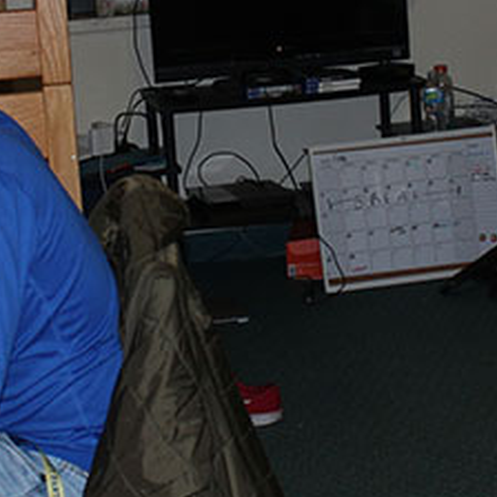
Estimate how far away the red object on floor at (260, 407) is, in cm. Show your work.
Opposite edges: (240, 396), (281, 396)
True size ~ 10.0 cm
Apparent size = 281 - 240 = 41 px
Focal length ~ 1390 px
Depth = focal length * true size / apparent size = 1390 * 10.0 / 41 = 339.0 cm
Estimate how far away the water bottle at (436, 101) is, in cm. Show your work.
Opposite edges: (438, 63), (438, 130)
True size ~ 23.9 cm
Apparent size = 130 - 63 = 67 px
Depth = focal length * true size / apparent size = 1390 * 23.9 / 67 = 495.8 cm
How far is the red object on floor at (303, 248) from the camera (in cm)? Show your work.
Opposite edges: (299, 221), (306, 281)
True size ~ 19.6 cm
Apparent size = sqrt((306 - 299)**2 + (281 - 221)**2) = 60 px
Depth = focal length * true size / apparent size = 1390 * 19.6 / 60 = 454.1 cm
